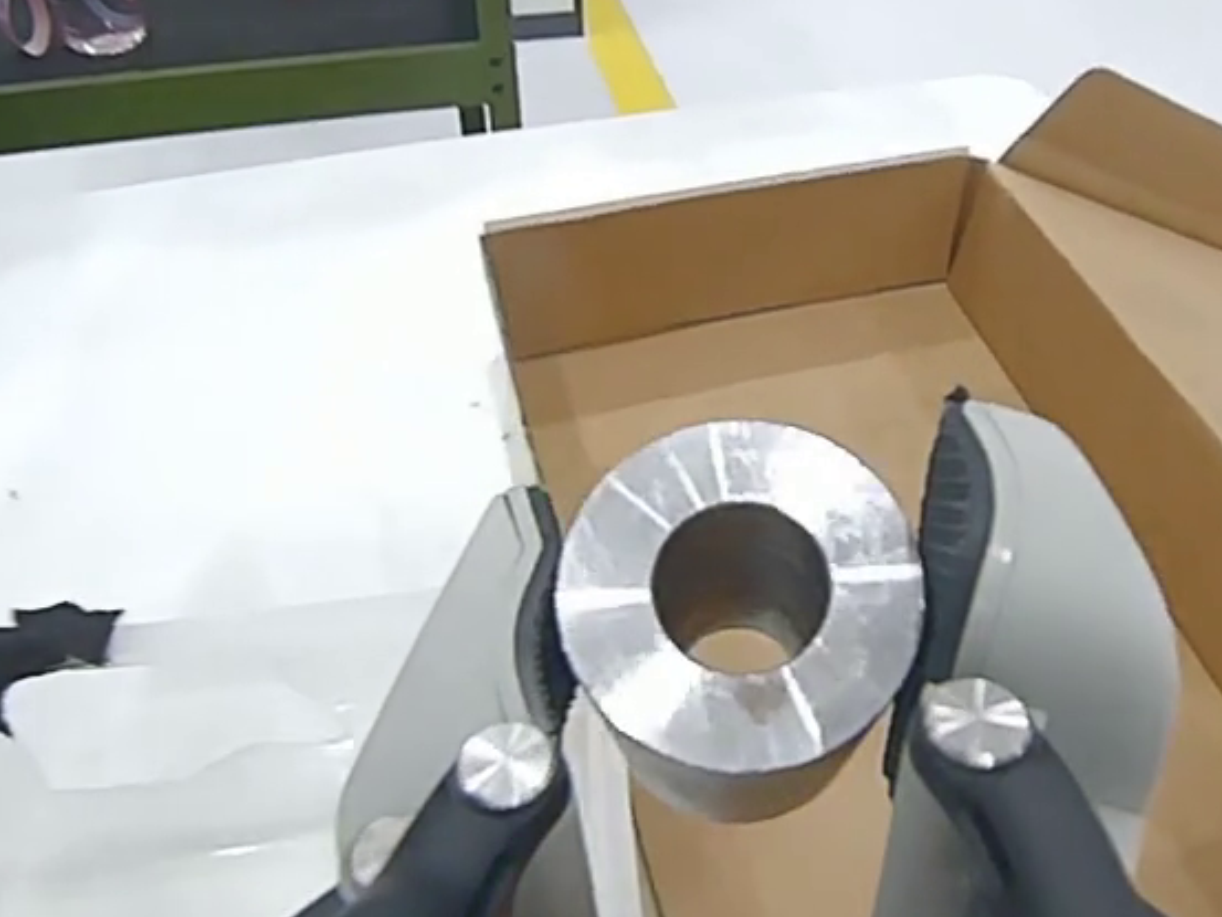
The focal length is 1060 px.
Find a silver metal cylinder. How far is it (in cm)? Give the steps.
Position in the image: (604, 586)
Endpoints: (644, 449), (840, 756)
Size in the image = sqrt((840 - 644)^2 + (756 - 449)^2) = 364 px
True size ≈ 3.8 cm
Distance = focal length * true size / size in the image = 1060 * 3.8 / 364 = 11.1 cm
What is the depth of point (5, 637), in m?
0.243
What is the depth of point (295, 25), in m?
1.040
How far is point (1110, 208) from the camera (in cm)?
47.8
